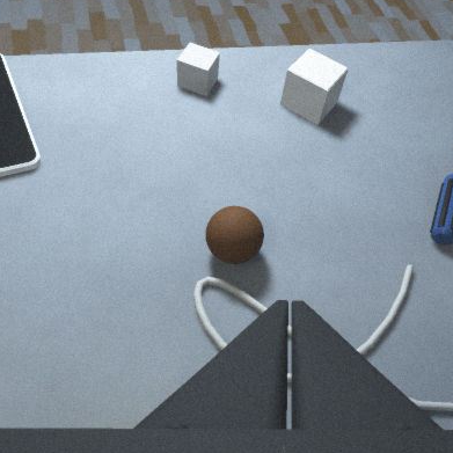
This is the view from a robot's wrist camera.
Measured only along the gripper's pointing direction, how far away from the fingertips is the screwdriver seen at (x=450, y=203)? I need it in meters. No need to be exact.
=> 0.29 m
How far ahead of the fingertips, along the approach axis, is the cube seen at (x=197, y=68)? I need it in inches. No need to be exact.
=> 13 in
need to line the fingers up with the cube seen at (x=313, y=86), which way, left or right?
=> Right
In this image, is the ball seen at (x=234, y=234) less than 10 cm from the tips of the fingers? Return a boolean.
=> False
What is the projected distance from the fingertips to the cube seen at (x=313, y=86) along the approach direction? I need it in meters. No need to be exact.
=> 0.34 m
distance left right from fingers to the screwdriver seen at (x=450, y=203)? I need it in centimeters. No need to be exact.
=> Right by 14 cm
